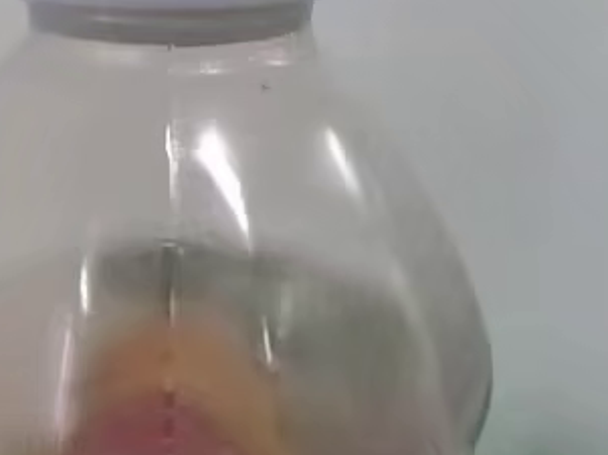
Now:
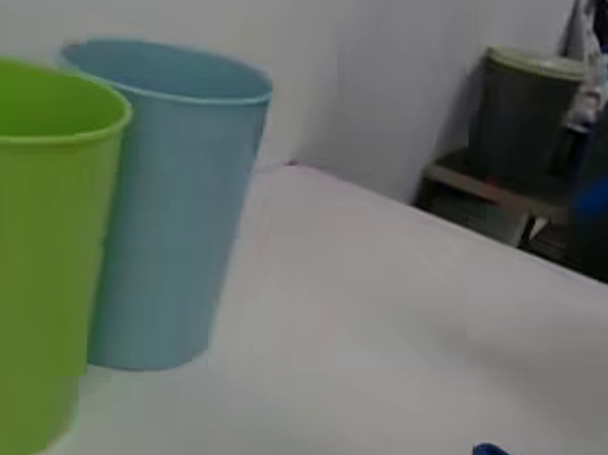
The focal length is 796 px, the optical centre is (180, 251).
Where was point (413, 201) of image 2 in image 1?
out of view
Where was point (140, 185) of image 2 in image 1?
out of view
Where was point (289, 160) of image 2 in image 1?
out of view
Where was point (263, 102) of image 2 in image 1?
out of view
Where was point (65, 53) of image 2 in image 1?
out of view
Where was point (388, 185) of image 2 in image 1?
out of view
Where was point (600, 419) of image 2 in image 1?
out of view
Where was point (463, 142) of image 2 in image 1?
out of view
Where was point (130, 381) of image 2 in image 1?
out of view
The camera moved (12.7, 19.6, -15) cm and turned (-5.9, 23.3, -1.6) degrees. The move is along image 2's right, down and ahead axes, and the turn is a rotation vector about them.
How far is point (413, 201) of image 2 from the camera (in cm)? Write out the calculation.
Match in image 1: out of view, so can't triangulate
Depth ≈ 172.9 cm
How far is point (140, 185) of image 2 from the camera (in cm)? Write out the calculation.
Match in image 1: out of view, so can't triangulate
Depth ≈ 54.7 cm
